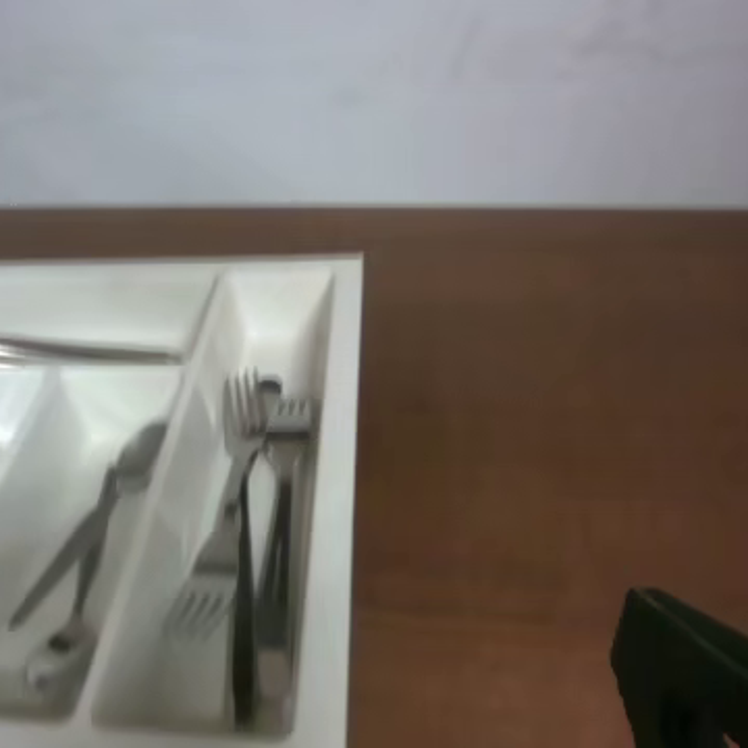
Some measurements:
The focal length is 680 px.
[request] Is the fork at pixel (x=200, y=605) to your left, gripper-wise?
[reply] yes
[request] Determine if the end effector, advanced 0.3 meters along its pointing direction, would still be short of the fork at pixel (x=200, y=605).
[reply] no
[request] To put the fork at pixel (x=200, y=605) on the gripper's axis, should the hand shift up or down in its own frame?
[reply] down
